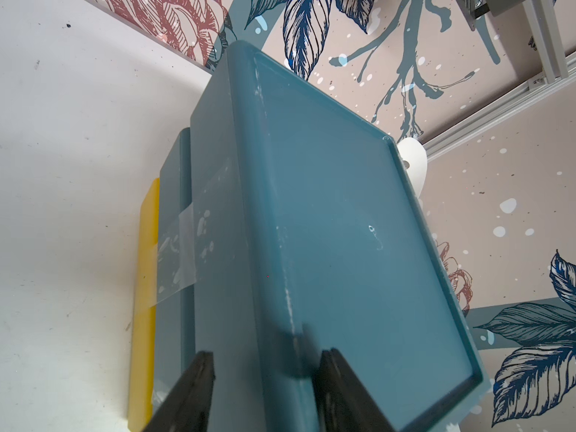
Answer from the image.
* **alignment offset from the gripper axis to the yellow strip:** 0.106 m left, then 0.113 m down
